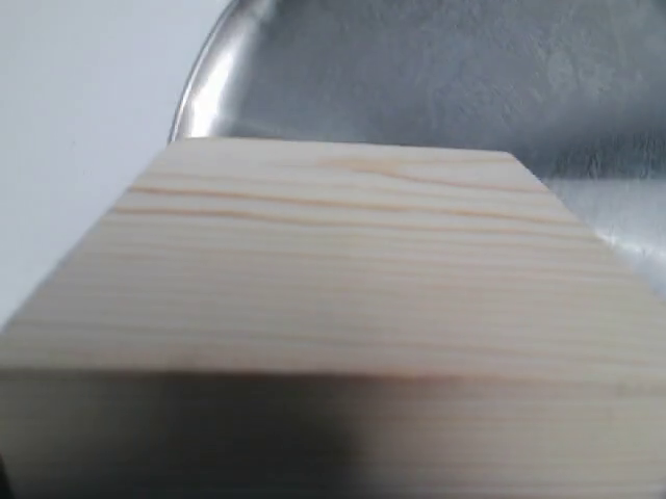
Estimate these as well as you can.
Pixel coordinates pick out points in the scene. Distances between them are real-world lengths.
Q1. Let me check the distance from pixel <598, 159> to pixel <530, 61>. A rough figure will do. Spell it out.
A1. forty-eight millimetres

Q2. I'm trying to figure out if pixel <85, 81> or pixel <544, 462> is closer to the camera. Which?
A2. pixel <544, 462>

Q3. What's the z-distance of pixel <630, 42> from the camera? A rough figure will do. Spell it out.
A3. one hundred ninety-two millimetres

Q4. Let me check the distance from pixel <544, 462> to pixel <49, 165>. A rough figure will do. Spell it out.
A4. three hundred thirty-six millimetres

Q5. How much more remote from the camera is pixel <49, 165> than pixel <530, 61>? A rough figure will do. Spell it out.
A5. one hundred twelve millimetres

